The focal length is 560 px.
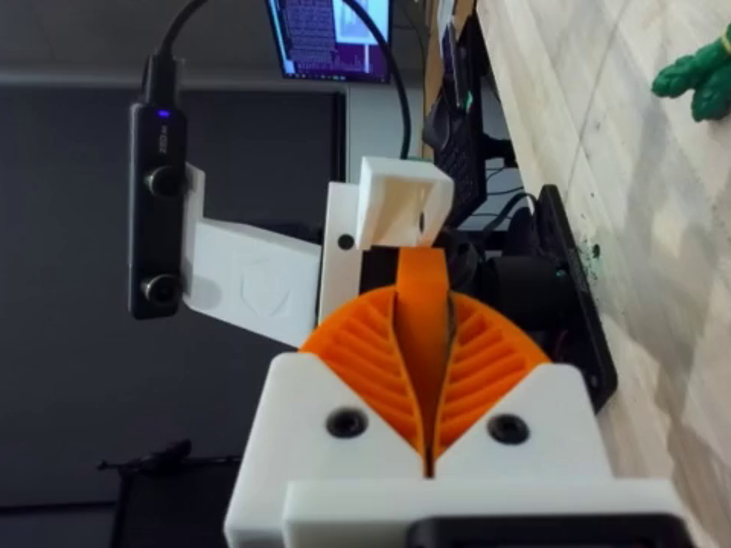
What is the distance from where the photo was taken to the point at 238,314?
28.0 centimetres

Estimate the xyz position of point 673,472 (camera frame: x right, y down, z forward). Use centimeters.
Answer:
(17.3, 11.2, 29.9)

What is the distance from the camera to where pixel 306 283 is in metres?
0.272

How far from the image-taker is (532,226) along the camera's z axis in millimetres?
506

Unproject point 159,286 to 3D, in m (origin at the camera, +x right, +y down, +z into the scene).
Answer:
(-0.095, 0.006, 0.267)

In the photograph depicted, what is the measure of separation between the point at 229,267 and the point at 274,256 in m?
0.022

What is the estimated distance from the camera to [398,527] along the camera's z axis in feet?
0.226

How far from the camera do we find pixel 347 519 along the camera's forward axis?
0.226 ft

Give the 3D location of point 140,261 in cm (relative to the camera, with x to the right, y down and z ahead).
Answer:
(-10.0, -0.6, 26.1)

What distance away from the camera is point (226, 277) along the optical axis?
0.899ft

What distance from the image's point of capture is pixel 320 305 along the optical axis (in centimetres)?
26.0

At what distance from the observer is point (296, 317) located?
277 mm

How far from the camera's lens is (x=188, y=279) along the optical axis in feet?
0.898

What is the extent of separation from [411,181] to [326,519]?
130mm
